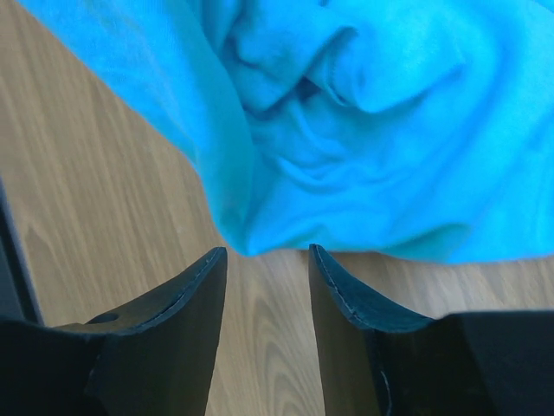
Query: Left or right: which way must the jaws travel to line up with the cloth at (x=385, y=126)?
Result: Right
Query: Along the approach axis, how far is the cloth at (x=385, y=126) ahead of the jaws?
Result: ~0.070 m
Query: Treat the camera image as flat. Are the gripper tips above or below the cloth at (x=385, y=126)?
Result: Below
